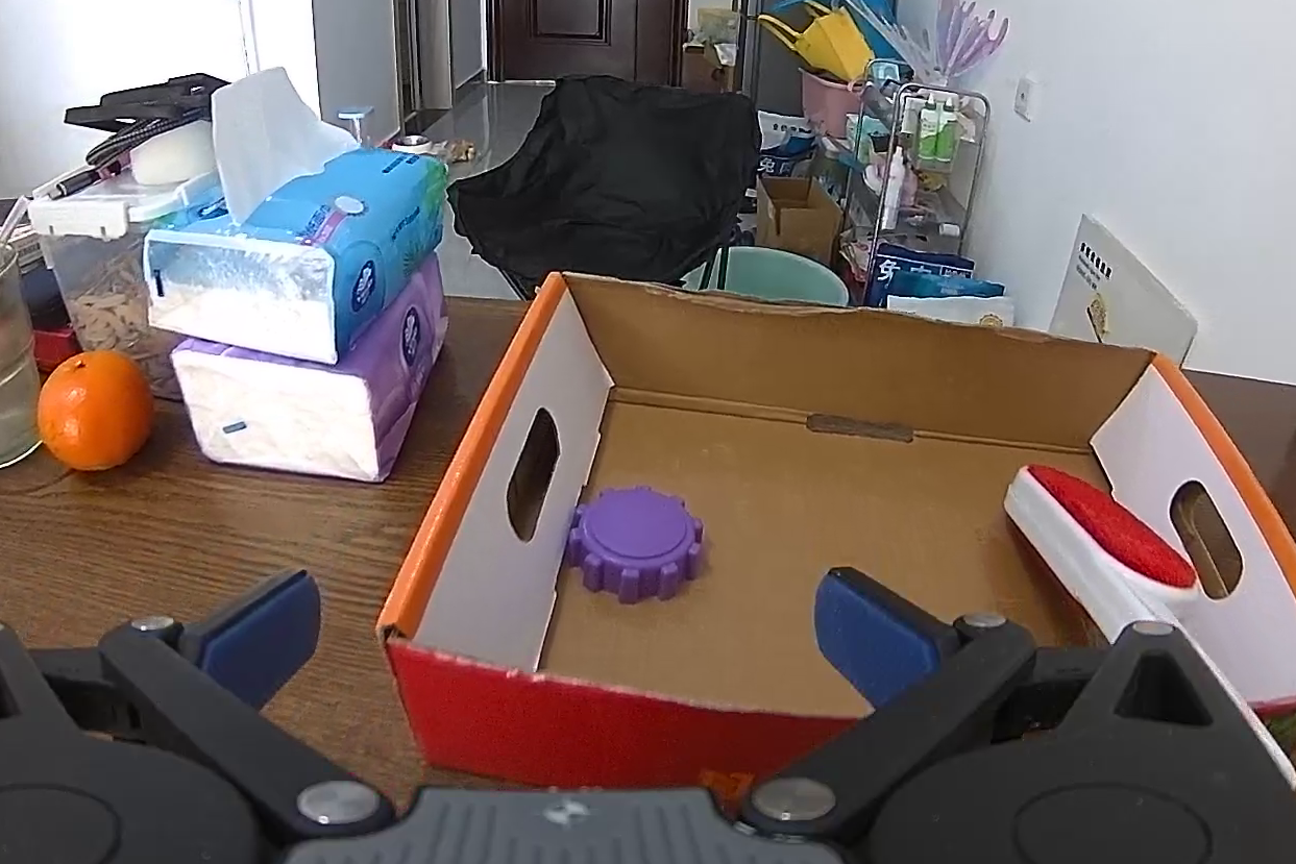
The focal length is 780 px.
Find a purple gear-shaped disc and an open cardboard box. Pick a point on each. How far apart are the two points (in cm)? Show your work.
Purple gear-shaped disc: pixel (638, 542), depth: about 29.1 cm
Open cardboard box: pixel (866, 339), depth: about 35.3 cm
Difference in the image plane: about 14.1 cm
Depth difference = 35.3 - 29.1 = 6.2 cm
Total distance = sqrt(difference in the image plane^2 + depth difference^2) = sqrt(14.1^2 + 6.2^2) = 15.4 cm
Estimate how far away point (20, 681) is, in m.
0.068
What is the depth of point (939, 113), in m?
1.530
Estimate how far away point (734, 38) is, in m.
3.507
